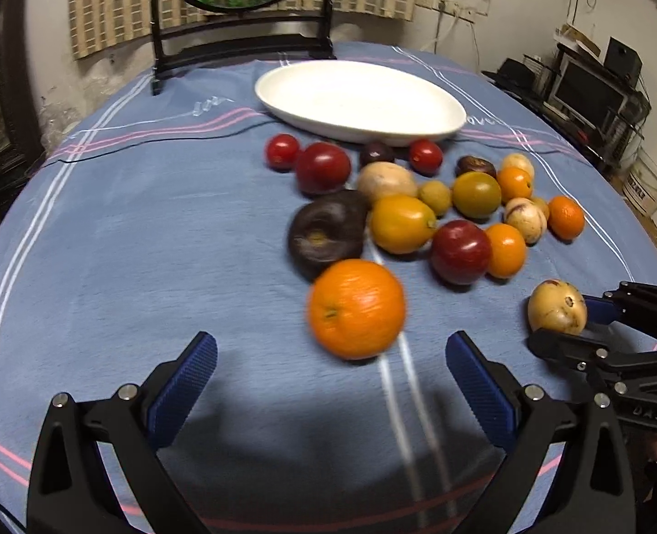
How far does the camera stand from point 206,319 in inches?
5.57

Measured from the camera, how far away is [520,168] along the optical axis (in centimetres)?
22.6

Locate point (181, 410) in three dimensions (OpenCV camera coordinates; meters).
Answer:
(-0.049, 0.048, 0.075)

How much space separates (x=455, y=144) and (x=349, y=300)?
265mm

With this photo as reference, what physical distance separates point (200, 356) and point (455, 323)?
0.13 metres

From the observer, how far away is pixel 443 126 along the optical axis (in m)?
0.28

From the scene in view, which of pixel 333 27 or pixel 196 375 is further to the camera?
pixel 333 27

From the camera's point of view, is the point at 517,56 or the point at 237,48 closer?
the point at 237,48

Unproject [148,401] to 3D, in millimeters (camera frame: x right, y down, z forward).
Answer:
(-53, 40, 63)

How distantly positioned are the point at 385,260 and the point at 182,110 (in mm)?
325

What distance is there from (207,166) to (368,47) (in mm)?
613

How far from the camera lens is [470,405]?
8.3cm

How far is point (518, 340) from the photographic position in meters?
0.14

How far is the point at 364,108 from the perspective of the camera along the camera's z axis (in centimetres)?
30.3

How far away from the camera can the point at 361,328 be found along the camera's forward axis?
112 millimetres

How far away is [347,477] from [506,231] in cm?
16.7

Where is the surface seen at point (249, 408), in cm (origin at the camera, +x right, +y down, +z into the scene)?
(-3.7, 6.6, 11.6)

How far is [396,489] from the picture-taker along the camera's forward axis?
90mm

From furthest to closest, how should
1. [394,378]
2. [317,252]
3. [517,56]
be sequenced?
[517,56] → [317,252] → [394,378]

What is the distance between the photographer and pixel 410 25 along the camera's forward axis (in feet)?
2.83

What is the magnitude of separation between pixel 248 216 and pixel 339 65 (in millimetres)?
326

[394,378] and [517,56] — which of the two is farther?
[517,56]

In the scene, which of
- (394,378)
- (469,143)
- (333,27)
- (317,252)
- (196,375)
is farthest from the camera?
(333,27)
